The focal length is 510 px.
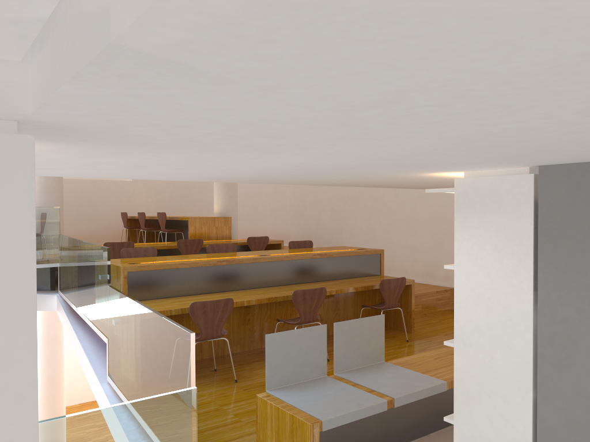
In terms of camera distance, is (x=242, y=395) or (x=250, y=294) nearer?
(x=242, y=395)

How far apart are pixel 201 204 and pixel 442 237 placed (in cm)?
664

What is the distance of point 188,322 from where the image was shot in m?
4.70

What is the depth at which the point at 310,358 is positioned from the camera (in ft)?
10.4

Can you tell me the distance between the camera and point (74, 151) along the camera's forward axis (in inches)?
53.6

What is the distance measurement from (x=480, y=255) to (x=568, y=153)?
668 mm

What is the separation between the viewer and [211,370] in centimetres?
446

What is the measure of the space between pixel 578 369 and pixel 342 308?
4.12m

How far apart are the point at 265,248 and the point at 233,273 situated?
359 cm

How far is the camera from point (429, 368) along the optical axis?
3403 millimetres

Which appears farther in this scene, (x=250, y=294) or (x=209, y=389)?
(x=250, y=294)

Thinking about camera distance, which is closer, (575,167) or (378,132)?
(378,132)

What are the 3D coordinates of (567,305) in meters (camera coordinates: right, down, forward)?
(0.94, 0.29, 1.77)

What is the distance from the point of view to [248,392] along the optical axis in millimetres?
3915

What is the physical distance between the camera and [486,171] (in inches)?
80.5

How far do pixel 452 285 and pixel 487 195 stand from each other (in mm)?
5410

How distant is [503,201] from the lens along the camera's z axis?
1963 millimetres

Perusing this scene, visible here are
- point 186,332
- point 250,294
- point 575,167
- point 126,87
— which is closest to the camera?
point 126,87

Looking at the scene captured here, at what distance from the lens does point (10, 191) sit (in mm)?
873

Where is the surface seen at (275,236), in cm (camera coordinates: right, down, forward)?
(-40, 32, 1070)

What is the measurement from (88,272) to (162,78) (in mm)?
4888

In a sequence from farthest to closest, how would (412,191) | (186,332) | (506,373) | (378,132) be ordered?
(412,191), (186,332), (506,373), (378,132)

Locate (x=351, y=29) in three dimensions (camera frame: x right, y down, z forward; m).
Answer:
(0.05, -0.17, 0.46)
